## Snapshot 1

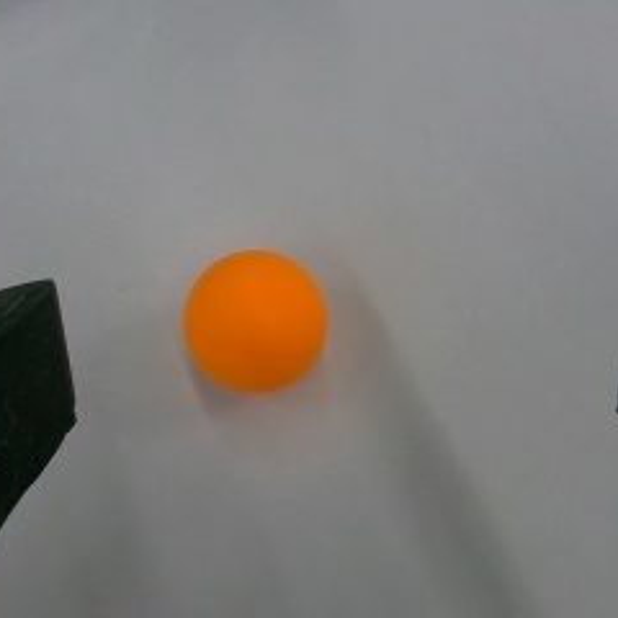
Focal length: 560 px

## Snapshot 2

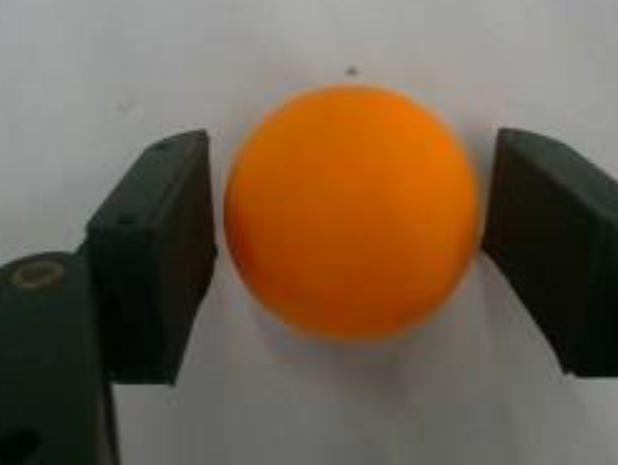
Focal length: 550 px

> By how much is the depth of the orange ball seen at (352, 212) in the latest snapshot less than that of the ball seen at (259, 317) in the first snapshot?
0.064 m.
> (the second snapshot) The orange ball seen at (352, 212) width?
0.038 m.
